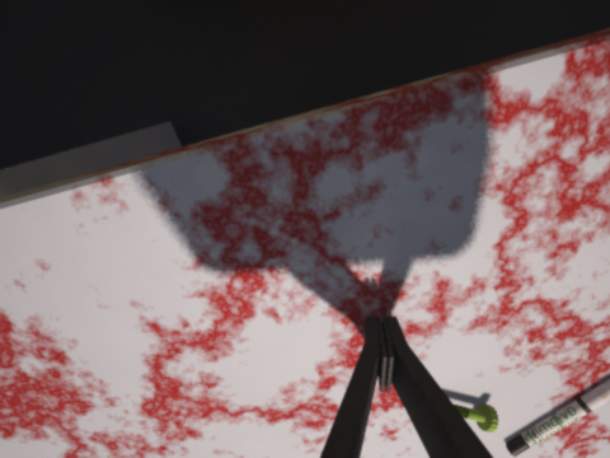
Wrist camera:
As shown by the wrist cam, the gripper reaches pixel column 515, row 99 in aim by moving up.
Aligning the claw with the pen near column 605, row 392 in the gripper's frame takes 137 mm to the right and 54 mm down.
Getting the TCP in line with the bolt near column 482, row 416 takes 62 mm to the right and 63 mm down.
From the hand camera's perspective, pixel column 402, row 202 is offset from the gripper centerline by 65 mm up.
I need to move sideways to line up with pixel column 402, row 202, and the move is 7 mm to the right.
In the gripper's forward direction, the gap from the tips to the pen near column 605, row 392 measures 9 mm.
